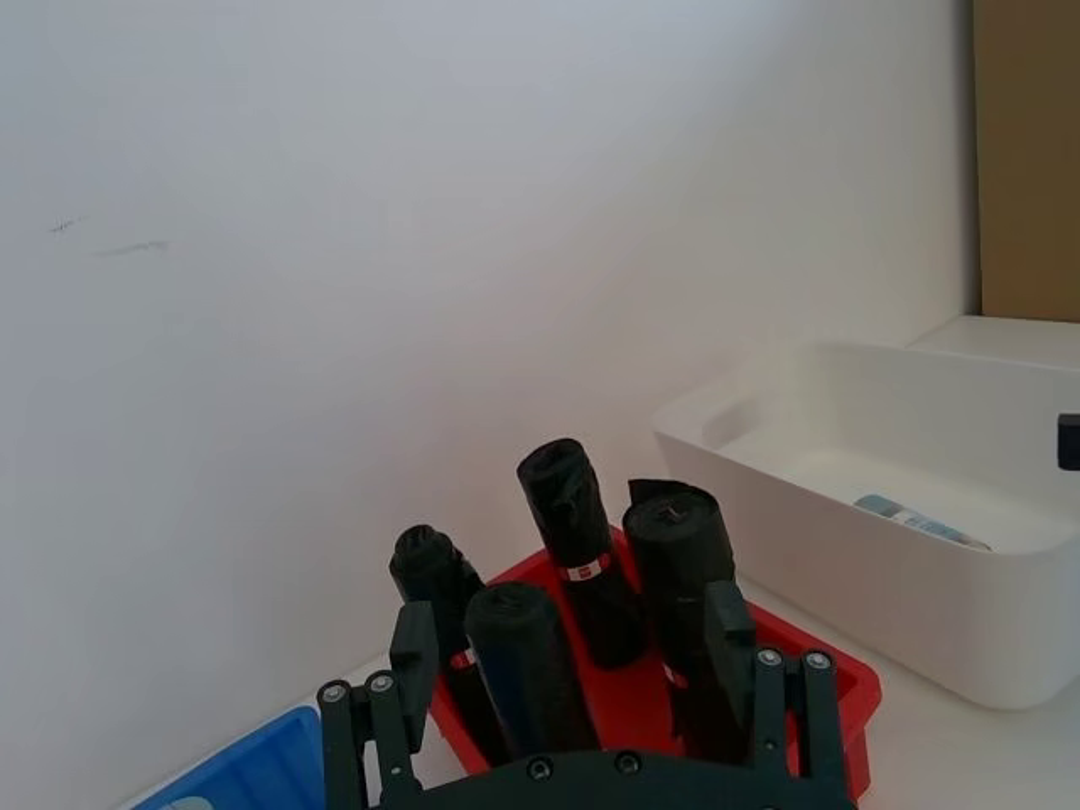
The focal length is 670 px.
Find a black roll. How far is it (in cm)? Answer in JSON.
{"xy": [557, 476], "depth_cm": 39.4}
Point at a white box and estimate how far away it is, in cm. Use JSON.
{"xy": [819, 426], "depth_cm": 60.9}
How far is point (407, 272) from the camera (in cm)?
50.3
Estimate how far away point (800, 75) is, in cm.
65.5
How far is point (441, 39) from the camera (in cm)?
48.6
